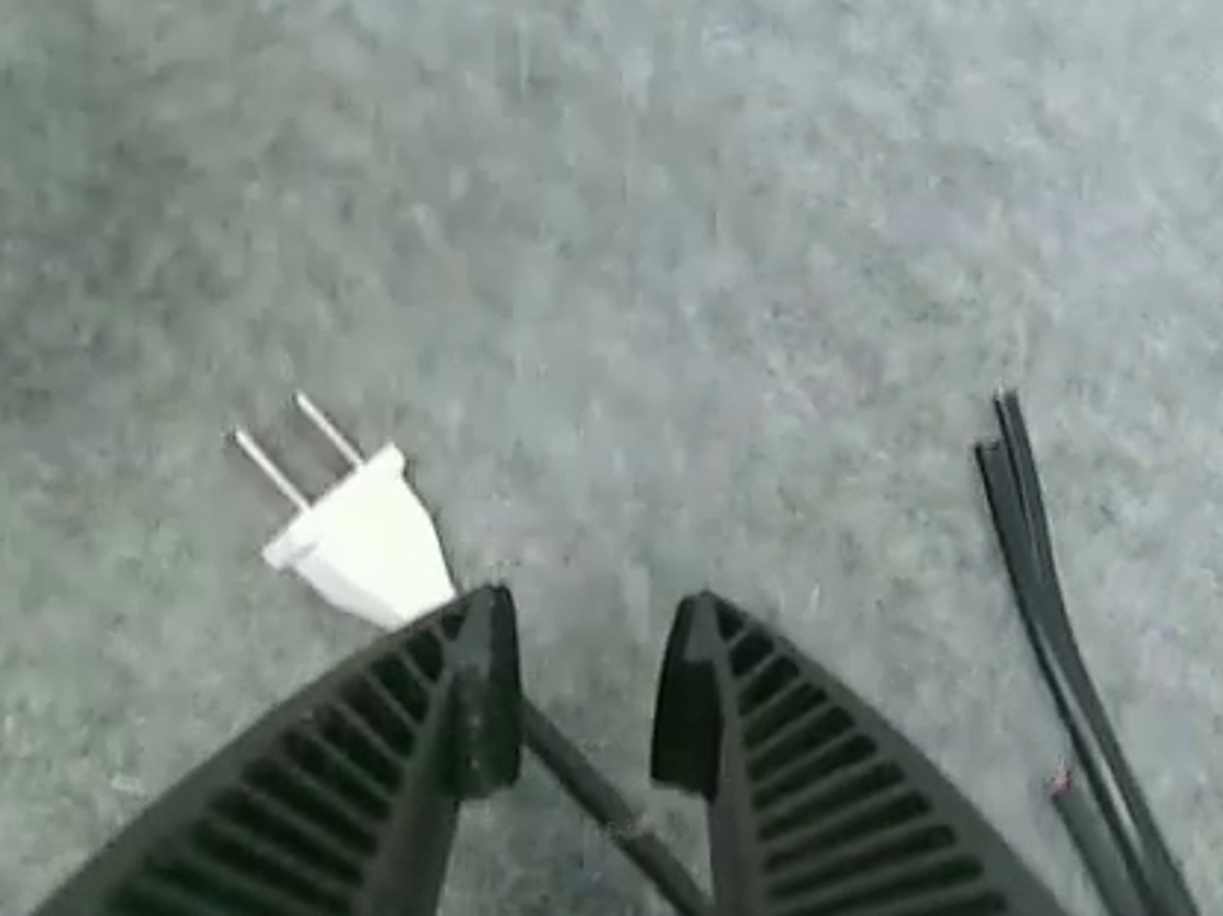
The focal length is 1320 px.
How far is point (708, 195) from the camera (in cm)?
26.6
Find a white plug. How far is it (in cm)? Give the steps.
Pixel: (366, 543)
Opposite edges: (262, 549), (408, 485)
Span in the image = sqrt((408 - 262)^2 + (549 - 485)^2) = 159 px
Real span: about 2.3 cm
Depth = focal length * real span / span in the image = 1320 * 2.3 / 159 = 19.1 cm
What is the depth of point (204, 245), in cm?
21.4
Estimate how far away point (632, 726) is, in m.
0.216
